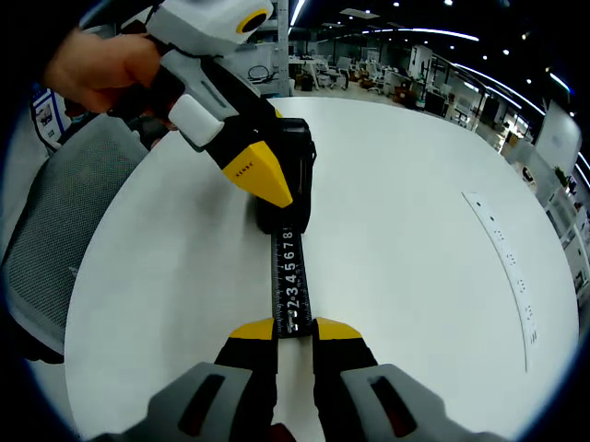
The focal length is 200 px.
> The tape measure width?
2.2 cm
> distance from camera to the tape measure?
11.6 cm
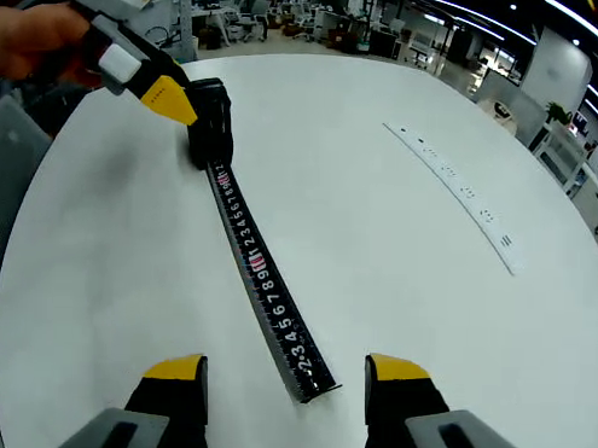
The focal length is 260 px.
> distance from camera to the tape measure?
13.9 cm
